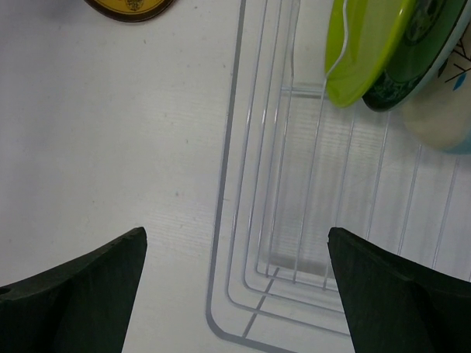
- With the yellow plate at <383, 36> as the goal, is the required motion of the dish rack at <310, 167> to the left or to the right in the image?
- Right
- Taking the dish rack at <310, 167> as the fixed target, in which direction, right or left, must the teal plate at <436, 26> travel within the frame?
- Left
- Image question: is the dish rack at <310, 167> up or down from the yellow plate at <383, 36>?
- Down
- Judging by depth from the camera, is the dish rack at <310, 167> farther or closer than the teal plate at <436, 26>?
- Farther
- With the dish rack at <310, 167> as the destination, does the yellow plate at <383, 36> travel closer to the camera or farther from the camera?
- Farther
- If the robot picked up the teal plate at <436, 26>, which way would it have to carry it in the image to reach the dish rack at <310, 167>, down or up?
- Down
